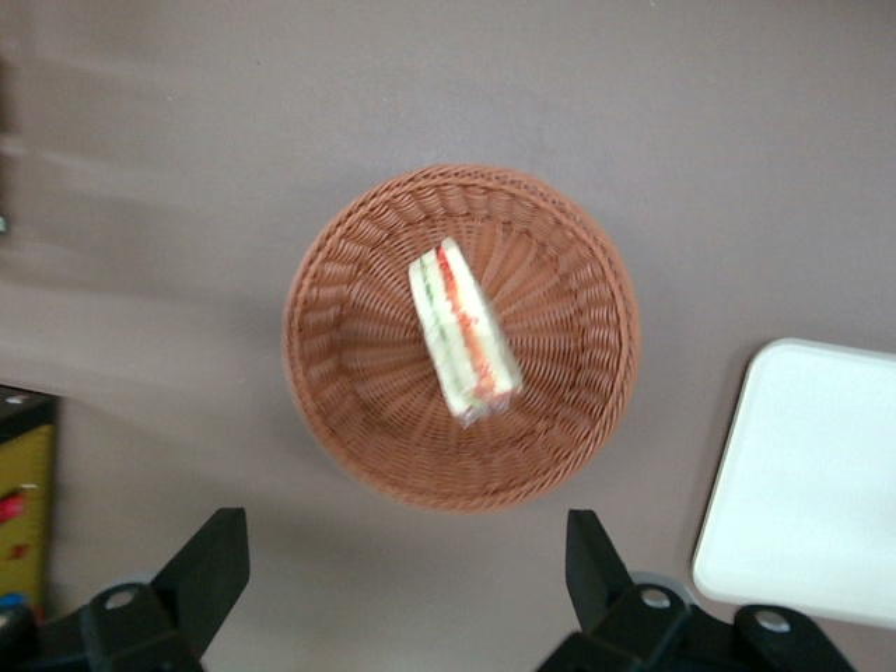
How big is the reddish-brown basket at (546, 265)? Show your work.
Real span: about 28.7 cm
Edges: (286, 338), (637, 338)
Apparent span = 637 - 286 = 351 px
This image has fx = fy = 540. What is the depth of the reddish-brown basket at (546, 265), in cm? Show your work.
Distance from the camera = focal length * real span / apparent span = 540 * 28.7 / 351 = 44.2 cm
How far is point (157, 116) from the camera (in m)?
0.467
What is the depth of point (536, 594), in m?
0.553
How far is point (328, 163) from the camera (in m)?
0.473
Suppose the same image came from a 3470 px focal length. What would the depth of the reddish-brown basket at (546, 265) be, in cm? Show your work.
Distance from the camera = focal length * real span / apparent span = 3470 * 28.7 / 351 = 283.7 cm
